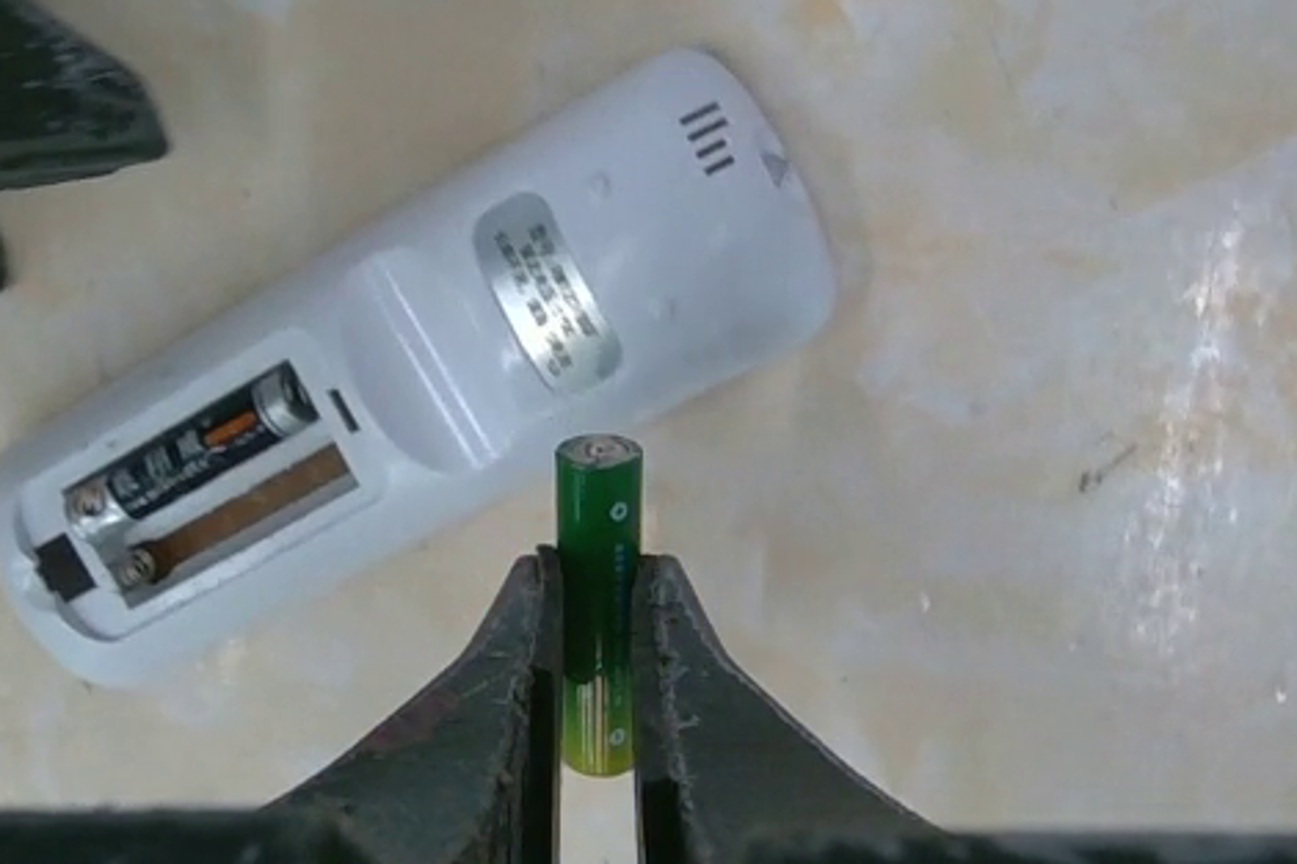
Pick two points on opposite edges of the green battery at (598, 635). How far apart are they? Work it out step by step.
Real size ≈ 3.8 cm
Opposite edges: (598, 437), (598, 774)
Apparent size = 774 - 437 = 337 px
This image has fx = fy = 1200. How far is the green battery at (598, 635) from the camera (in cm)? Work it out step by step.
Depth = focal length · real size / apparent size = 1200 · 3.8 / 337 = 13.5 cm
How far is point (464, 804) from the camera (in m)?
0.077
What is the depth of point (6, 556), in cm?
18.8
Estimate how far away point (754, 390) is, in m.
0.182
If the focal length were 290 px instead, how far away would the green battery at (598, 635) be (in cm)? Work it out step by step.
Depth = focal length · real size / apparent size = 290 · 3.8 / 337 = 3.3 cm
